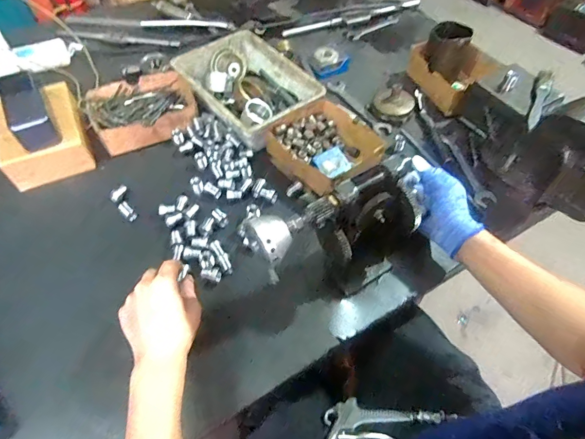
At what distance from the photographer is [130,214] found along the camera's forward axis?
0.589 m

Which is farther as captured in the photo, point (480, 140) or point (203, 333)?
point (480, 140)

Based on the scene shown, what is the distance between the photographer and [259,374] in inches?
17.89

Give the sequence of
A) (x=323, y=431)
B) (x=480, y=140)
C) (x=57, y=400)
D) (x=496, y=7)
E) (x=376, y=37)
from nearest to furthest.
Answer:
(x=57, y=400)
(x=323, y=431)
(x=480, y=140)
(x=376, y=37)
(x=496, y=7)

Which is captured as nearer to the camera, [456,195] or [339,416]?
[456,195]

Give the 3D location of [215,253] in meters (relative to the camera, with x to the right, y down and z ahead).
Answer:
(-0.106, 0.047, 0.539)

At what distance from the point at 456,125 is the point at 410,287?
0.362 metres

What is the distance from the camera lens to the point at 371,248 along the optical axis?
1.806 feet

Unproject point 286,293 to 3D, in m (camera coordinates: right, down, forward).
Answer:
(-0.008, 0.098, 0.509)

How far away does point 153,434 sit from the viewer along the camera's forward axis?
1.084 ft

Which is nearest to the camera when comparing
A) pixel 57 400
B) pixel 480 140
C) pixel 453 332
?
pixel 57 400

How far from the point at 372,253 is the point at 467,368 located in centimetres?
24.0

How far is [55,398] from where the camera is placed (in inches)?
17.15

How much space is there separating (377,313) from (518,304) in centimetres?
17.0

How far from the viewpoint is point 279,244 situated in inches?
14.08

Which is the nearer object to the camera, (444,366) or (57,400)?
(57,400)

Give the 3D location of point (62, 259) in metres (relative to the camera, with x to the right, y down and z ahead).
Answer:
(-0.321, 0.056, 0.544)

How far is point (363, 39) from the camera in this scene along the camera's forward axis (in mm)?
905

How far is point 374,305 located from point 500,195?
12.48 inches

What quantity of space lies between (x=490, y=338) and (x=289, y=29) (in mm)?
1012

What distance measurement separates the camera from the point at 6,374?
44.0 cm

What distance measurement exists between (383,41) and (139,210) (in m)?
0.665

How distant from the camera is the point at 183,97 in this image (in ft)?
2.401
